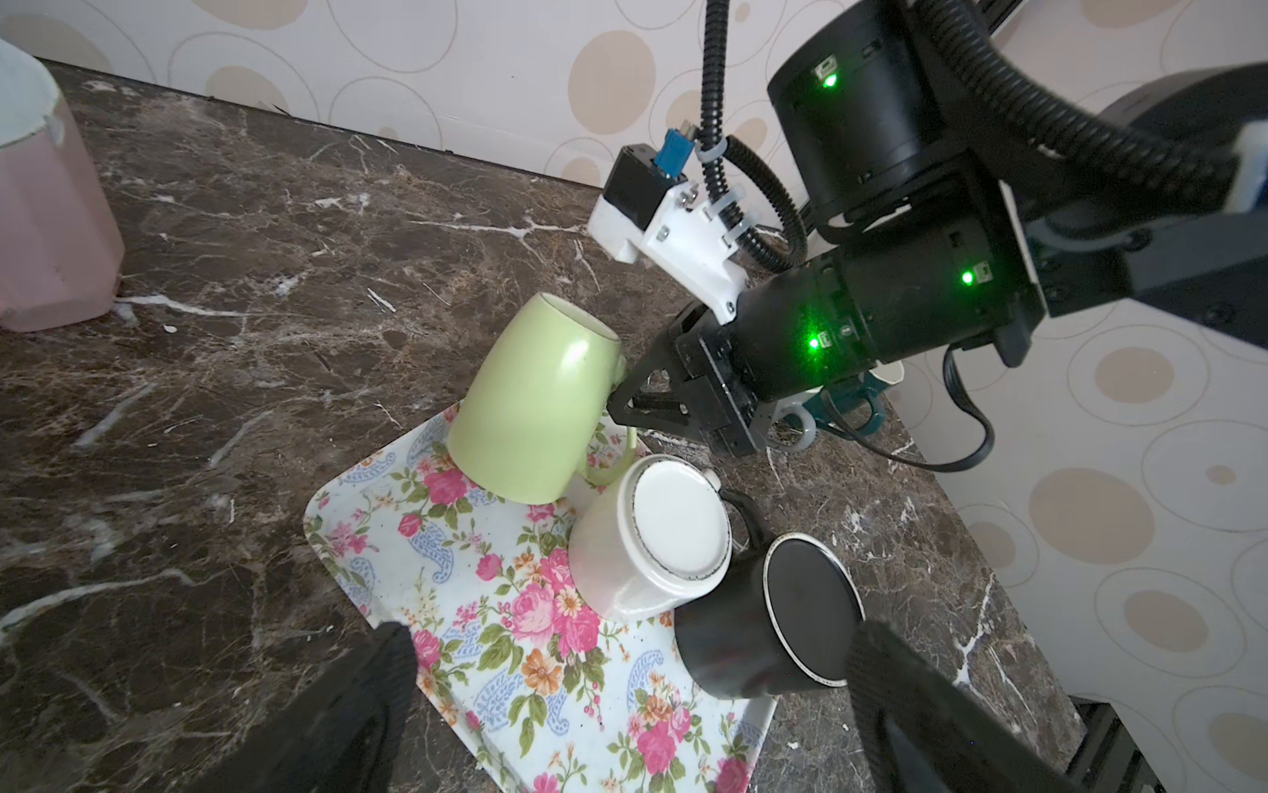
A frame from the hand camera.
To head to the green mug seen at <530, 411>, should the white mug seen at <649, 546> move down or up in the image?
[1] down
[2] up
2

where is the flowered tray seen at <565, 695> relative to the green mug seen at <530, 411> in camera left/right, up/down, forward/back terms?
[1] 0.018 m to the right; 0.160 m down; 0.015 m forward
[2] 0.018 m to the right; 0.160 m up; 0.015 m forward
1

